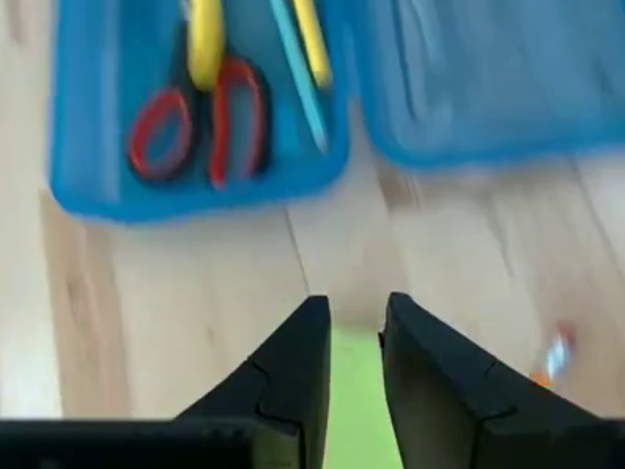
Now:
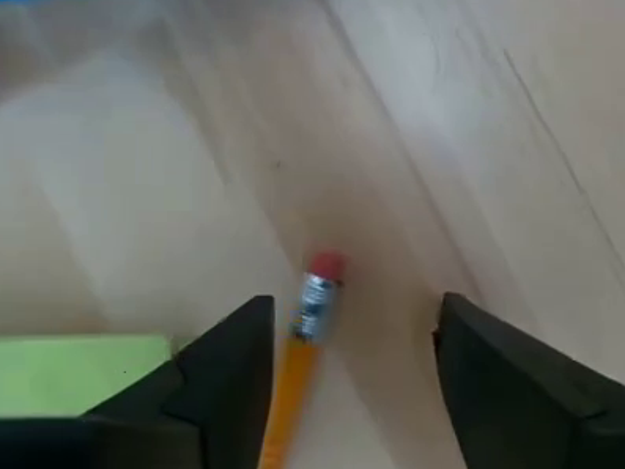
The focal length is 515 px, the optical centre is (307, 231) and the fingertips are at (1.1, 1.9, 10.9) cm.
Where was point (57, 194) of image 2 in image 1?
[413, 271]
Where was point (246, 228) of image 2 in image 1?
[519, 307]
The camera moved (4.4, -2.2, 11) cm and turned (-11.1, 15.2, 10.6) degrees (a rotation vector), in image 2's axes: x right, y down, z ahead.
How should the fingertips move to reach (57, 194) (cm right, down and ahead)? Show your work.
Match in image 1: (413, 271)
Lens distortion: small
Without the rotation = (413, 271) rotated by (11.1, -15.2, -10.6) degrees = (272, 164)
Disparity in x = 272 − 57 = 215 px
Pixels from centre = 272 − 307 = -35 px
Depth = (focal length × move right − pixels from centre × move ahead) / disparity = (515 × 4.4 − (-35) × 11) / 215 = (2266 − (-385)) / 215 = 2651 / 215 = 12.3 cm
Right of the camera = (x − centre x) × depth / focal length = (57 − 307) × 12.3 / 515 = -6.0 cm
Down from the camera = (y − centre y) × depth / focal length = (194 − 231) × 12.3 / 515 = -0.9 cm
From the fingertips = (right, down, depth) − fingertips = (-6.0, -0.9, 12.3) − (1.1, 1.9, 10.9) = (-7.1, -2.8, 1.4) cm
Between the fingers? no
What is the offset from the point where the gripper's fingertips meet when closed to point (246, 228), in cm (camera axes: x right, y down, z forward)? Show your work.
Match in image 1: (519, 307)
Lens distortion: small
Without the rotation = (519, 307) rotated by (11.1, -15.2, -10.6) degrees = (372, 180)
Disparity in x = 372 − 246 = 126 px
Pixels from centre = 372 − 307 = 65 px
Depth = (focal length × move right − pixels from centre × move ahead) / disparity = (515 × 4.4 − 65 × 11) / 126 = (2266 − 715) / 126 = 1551 / 126 = 12.3 cm
Right of the camera = (x − centre x) × depth / focal length = (246 − 307) × 12.3 / 515 = -1.5 cm
Down from the camera = (y − centre y) × depth / focal length = (228 − 231) × 12.3 / 515 = -0.1 cm
From the fingertips = (right, down, depth) − fingertips = (-1.5, -0.1, 12.3) − (1.1, 1.9, 10.9) = (-2.6, -2.0, 1.4) cm
Between the fingers? no
